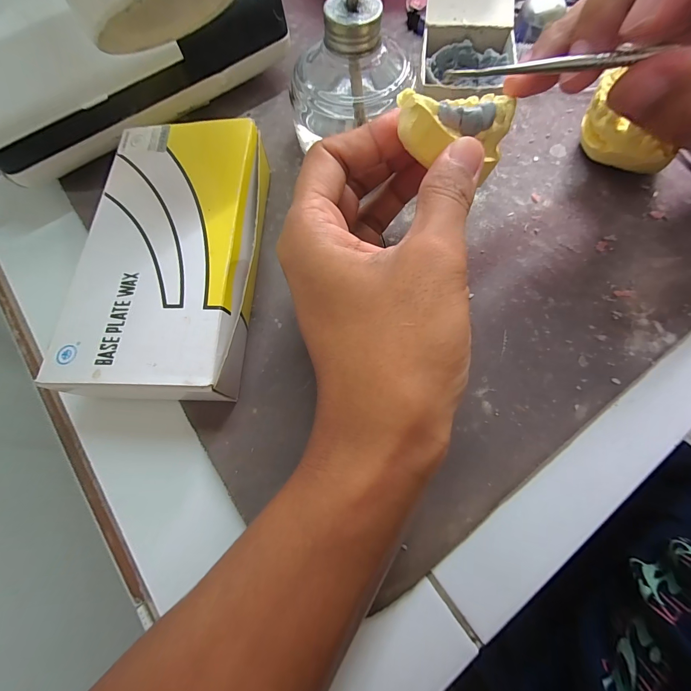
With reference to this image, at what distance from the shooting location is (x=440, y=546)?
0.451ft

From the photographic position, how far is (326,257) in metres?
0.108

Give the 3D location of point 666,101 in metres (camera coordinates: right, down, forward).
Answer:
(0.104, -0.079, 0.104)

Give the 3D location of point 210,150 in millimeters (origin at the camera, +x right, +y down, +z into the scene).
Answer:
(-73, -106, 175)

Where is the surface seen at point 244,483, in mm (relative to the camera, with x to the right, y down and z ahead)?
(-46, 63, 147)

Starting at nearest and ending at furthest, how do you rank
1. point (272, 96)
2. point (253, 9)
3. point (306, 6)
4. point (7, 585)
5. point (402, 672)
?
1. point (402, 672)
2. point (253, 9)
3. point (272, 96)
4. point (306, 6)
5. point (7, 585)

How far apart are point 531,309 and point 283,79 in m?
0.240

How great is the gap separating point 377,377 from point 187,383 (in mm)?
85

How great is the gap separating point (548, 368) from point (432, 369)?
105 mm

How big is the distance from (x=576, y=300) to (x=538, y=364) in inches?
1.76

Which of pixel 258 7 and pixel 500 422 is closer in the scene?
pixel 500 422

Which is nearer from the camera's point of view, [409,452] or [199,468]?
[409,452]

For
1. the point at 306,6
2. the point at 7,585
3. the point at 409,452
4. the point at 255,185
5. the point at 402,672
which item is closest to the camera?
the point at 409,452

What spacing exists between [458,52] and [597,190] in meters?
0.124

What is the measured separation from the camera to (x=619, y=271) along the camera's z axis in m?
0.178

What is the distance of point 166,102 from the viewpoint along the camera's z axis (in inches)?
7.90

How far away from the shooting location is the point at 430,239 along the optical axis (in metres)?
0.099

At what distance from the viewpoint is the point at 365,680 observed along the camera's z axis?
12.7 cm

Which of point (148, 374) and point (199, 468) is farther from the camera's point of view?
point (199, 468)

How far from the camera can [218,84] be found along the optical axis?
209 mm

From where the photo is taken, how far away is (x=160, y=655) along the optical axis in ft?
0.290

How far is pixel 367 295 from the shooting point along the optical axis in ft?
0.329

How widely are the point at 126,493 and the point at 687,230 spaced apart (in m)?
0.330
